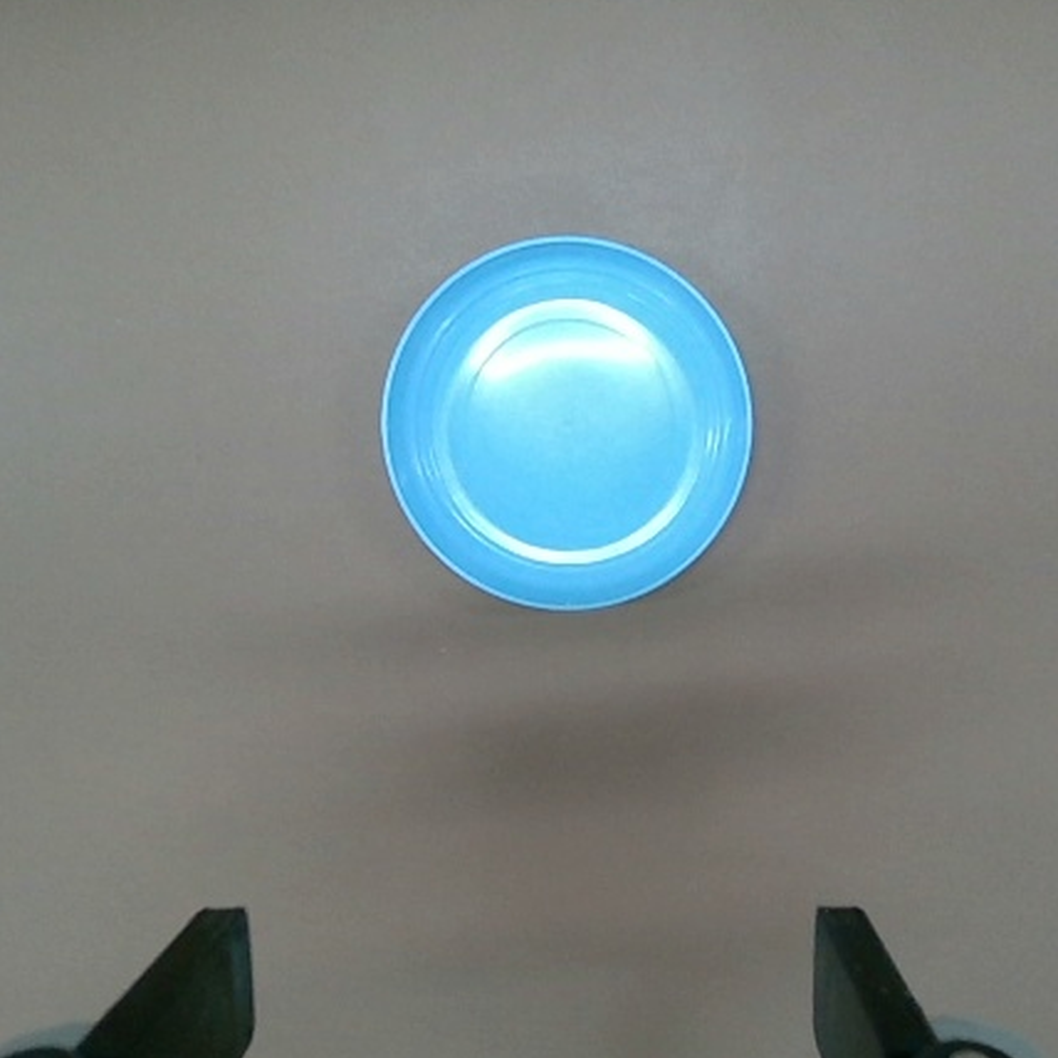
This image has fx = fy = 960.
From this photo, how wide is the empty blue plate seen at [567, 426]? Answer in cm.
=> about 19.9cm
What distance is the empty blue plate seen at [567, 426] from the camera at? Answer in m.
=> about 0.530m
